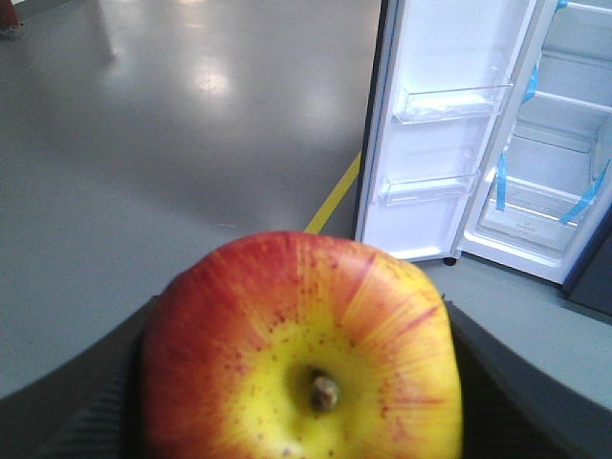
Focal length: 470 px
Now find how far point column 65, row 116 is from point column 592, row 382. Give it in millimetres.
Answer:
2491 mm
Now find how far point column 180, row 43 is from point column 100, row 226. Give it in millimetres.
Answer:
1713 mm
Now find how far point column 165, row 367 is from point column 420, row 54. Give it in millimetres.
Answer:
1134 mm
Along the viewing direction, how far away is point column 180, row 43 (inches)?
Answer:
121.5 in
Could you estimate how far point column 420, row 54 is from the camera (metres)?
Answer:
1.106 m
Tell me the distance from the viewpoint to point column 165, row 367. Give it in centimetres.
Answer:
8.7 cm
